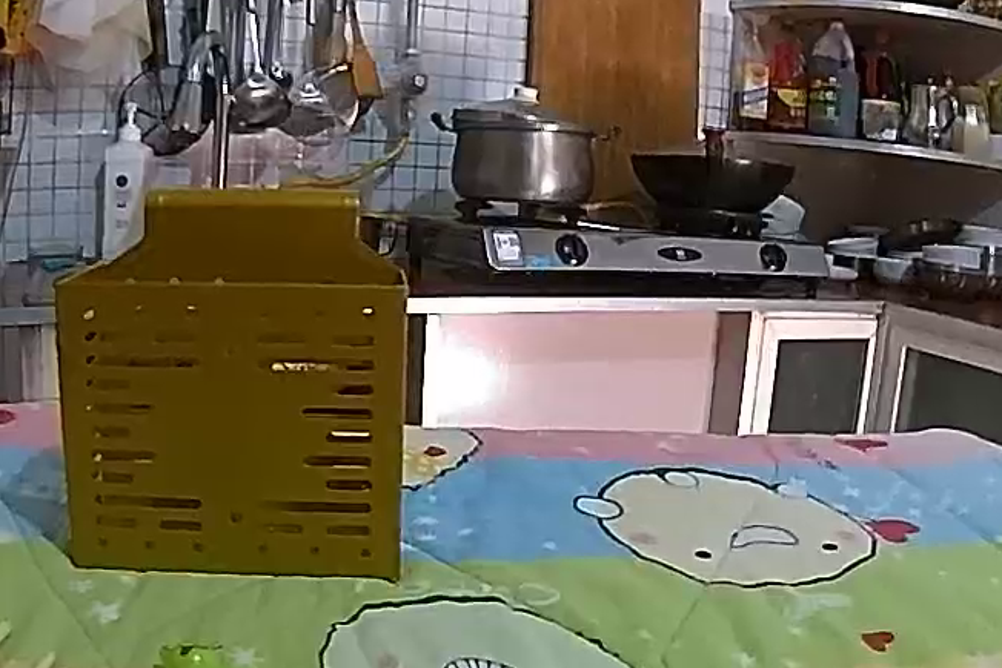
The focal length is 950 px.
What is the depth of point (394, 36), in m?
1.746
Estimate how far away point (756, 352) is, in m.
1.573
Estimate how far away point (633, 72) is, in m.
1.970
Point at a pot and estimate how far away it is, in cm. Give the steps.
Position in the image: (521, 155)
Endpoints: (452, 155), (595, 155)
Size in the image = 595 - 452 = 143 px
Actual size: about 24.1 cm
Depth = focal length * actual size / size in the image = 950 * 24.1 / 143 = 160.1 cm
